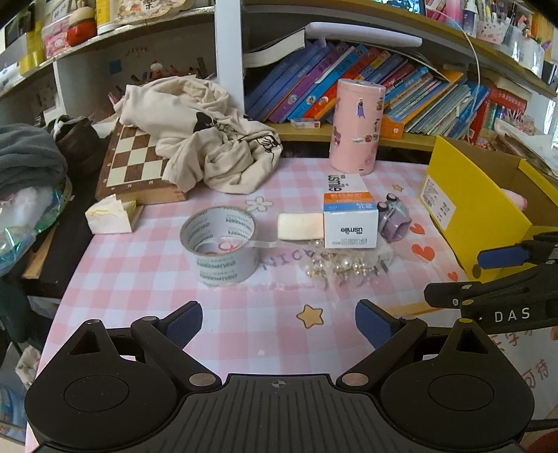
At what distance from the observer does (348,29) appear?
0.32 metres

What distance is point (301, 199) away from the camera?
384 mm

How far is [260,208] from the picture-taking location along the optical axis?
367 mm

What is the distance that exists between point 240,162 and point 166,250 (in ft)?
0.59

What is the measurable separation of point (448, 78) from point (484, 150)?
0.27 m

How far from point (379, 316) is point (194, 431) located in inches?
3.66

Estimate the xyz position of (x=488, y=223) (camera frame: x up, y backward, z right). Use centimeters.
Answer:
(2.0, -23.3, 24.4)

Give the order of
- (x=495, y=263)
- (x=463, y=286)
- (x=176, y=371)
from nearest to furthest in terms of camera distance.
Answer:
1. (x=176, y=371)
2. (x=463, y=286)
3. (x=495, y=263)

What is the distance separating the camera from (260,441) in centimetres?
4.0

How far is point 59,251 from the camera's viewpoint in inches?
10.85

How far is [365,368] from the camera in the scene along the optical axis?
64 mm

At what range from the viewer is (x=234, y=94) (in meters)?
0.40

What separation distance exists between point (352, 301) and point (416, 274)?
95 millimetres

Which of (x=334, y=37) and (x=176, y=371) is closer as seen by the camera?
(x=176, y=371)

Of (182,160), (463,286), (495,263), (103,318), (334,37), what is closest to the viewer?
(463,286)

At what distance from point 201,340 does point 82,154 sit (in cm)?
36.7

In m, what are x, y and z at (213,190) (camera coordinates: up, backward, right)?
(0.080, -0.402, -0.107)

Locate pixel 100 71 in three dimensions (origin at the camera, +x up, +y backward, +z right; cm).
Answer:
(48.4, -49.2, -51.3)

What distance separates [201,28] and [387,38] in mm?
487

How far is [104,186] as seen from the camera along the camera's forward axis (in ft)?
1.08

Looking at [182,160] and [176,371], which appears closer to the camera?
[176,371]

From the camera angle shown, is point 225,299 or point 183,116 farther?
point 183,116

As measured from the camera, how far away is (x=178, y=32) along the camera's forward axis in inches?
19.66
